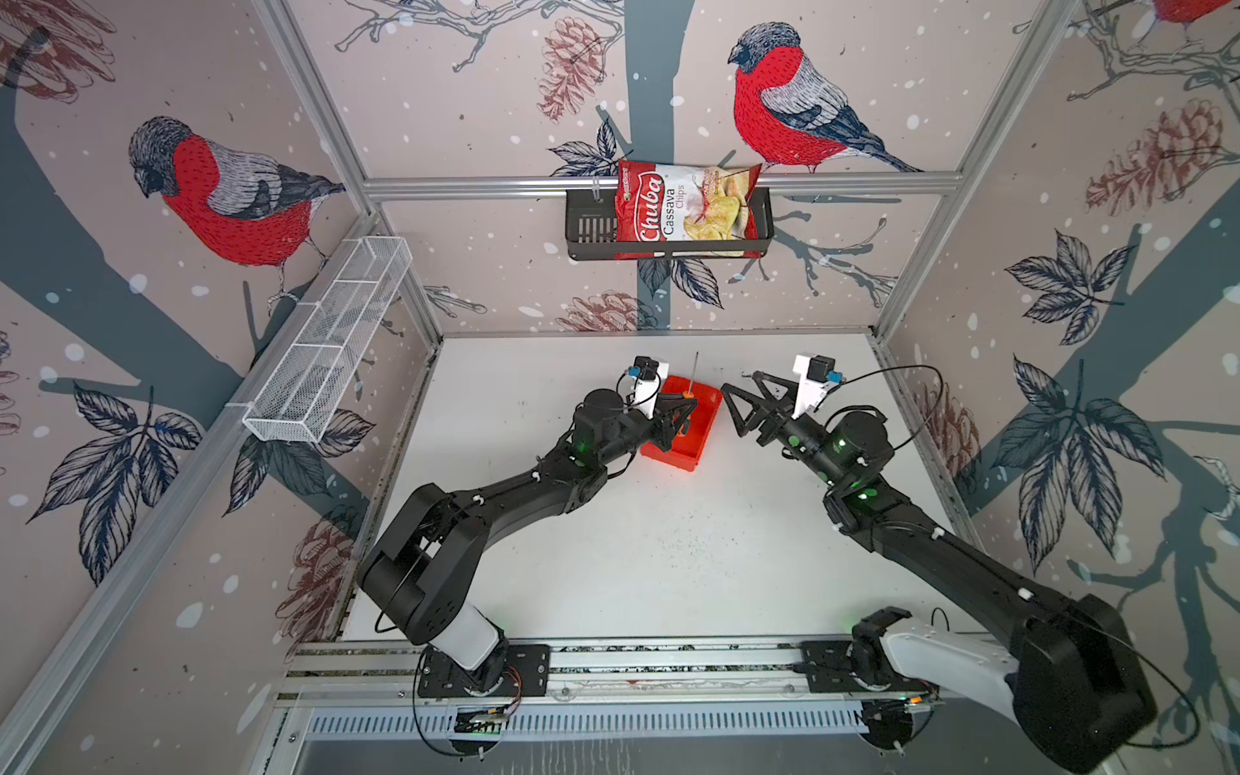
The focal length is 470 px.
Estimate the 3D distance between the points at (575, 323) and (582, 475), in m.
0.67
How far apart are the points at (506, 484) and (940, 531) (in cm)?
50.2
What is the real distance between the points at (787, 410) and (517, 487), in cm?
37.6
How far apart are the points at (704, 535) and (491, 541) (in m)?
0.50
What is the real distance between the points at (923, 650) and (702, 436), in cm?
49.6
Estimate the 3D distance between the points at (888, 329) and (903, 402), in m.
0.21
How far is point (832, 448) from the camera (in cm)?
60.8
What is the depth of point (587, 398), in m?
0.66
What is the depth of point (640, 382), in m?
0.70
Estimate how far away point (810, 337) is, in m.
1.22
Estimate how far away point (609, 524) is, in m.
0.91
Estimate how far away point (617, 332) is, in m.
1.28
